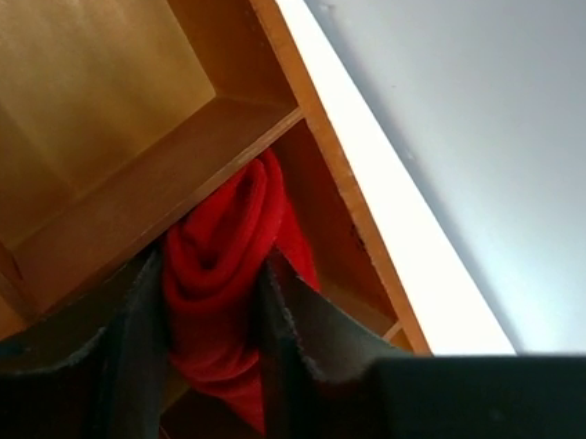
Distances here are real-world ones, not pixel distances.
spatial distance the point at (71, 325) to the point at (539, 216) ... 0.191 metres.
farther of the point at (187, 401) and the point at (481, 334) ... The point at (481, 334).
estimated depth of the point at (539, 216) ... 0.221 metres.
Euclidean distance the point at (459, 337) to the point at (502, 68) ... 0.168 metres.
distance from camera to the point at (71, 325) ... 0.083 metres.
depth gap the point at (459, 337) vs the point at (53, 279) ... 0.170 metres.
